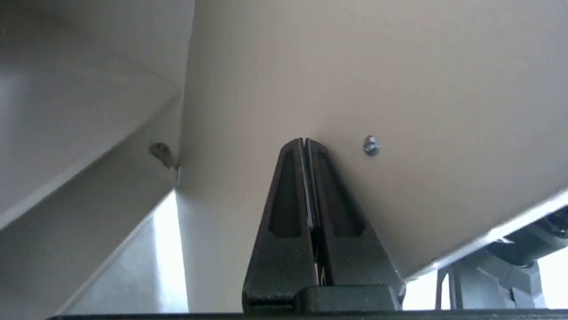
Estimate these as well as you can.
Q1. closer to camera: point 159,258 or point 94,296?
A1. point 94,296

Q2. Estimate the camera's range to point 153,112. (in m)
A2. 0.413

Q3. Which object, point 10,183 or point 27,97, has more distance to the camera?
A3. point 27,97

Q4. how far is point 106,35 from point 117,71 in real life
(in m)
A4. 0.062

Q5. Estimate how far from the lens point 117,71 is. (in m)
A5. 0.432

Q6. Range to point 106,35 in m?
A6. 0.439

